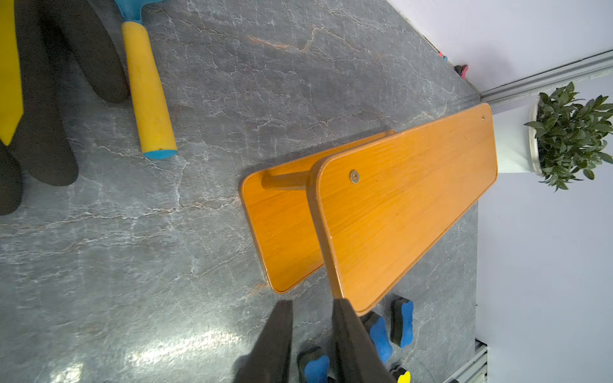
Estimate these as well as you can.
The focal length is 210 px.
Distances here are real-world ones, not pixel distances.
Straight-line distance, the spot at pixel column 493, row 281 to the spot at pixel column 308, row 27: 776 mm.
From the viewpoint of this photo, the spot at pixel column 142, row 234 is 187 mm away.
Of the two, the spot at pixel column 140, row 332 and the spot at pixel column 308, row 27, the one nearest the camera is the spot at pixel column 140, row 332.
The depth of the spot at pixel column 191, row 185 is 208 mm.
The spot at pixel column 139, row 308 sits 184 mm from the camera.
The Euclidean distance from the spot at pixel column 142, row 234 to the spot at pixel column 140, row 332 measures 78 mm.
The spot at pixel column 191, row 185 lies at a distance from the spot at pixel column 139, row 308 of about 107 mm.
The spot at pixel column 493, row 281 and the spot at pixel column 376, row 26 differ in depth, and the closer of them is the spot at pixel column 376, row 26.
